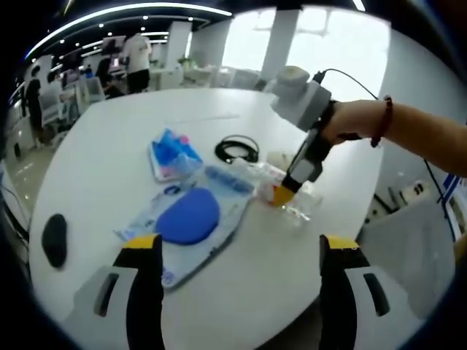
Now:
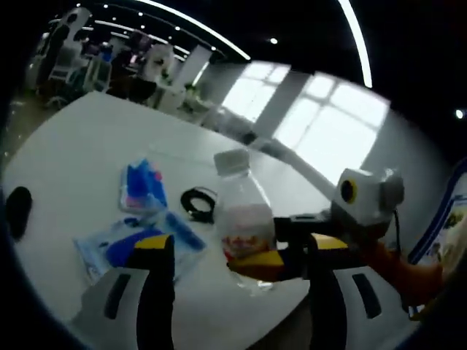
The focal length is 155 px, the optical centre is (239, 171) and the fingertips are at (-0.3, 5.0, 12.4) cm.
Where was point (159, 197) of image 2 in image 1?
[193, 157]
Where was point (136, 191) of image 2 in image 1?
[167, 160]
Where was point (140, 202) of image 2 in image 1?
[174, 168]
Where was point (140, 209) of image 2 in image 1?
[176, 175]
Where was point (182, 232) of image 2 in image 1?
[226, 181]
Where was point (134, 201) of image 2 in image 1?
[168, 170]
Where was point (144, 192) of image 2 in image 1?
[175, 157]
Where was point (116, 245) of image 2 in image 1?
[161, 218]
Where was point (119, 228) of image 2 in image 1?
[160, 201]
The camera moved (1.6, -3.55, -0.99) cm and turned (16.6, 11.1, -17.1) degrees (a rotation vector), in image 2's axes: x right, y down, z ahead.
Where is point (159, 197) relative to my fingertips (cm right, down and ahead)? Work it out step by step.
In image 1: (193, 157)
Lens distortion: too large to triangulate
Estimated depth ≈ 30.3 cm
Right of the camera ≈ -17.5 cm
Down from the camera ≈ 5.8 cm
From the fingertips = (right, down, depth) - fingertips = (-17.5, 5.8, 30.3) - (-0.3, 5.0, 12.4) = (-17.2, 0.8, 17.9) cm
Would closing now pinch that exact spot? no
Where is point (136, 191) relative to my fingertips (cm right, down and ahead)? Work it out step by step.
In image 1: (167, 160)
Lens distortion: too large to triangulate
Estimated depth ≈ 25.9 cm
Right of the camera ≈ -20.6 cm
Down from the camera ≈ 4.0 cm
From the fingertips = (right, down, depth) - fingertips = (-20.6, 4.0, 25.9) - (-0.3, 5.0, 12.4) = (-20.3, -1.0, 13.5) cm
Would closing now pinch that exact spot? no
